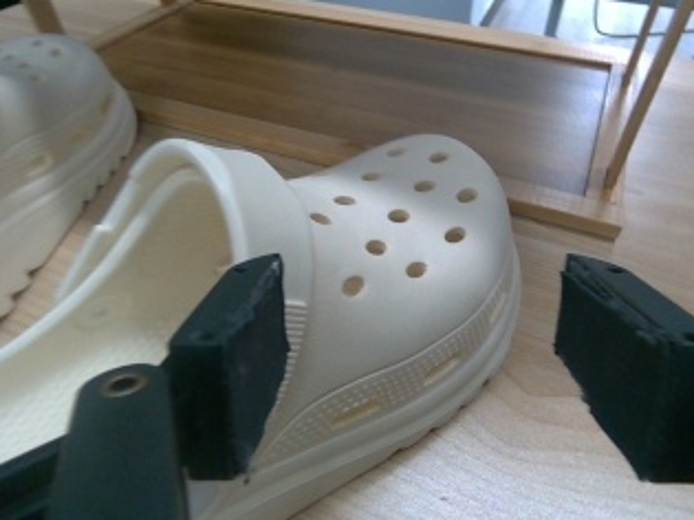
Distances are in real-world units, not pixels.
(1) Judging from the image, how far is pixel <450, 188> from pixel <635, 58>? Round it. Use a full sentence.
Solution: distance from pixel <450, 188> to pixel <635, 58> is roughly 26 centimeters
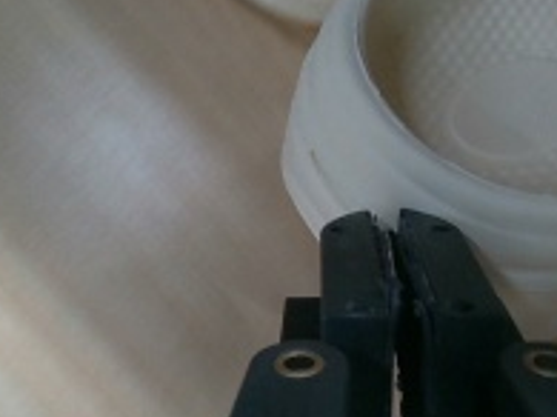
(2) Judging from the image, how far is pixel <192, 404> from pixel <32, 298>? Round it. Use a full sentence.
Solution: distance from pixel <192, 404> to pixel <32, 298> is roughly 5 centimeters
